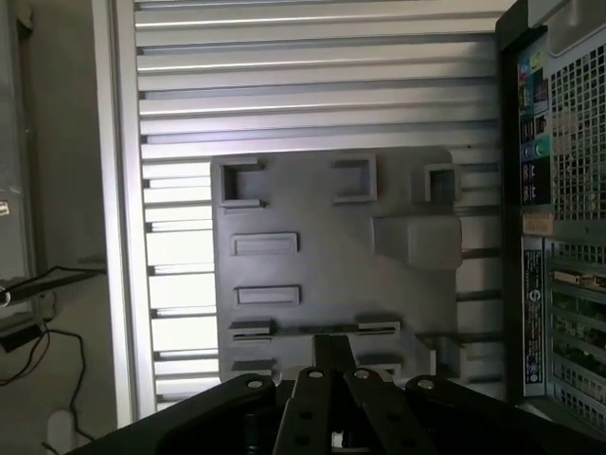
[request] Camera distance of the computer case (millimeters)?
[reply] 278
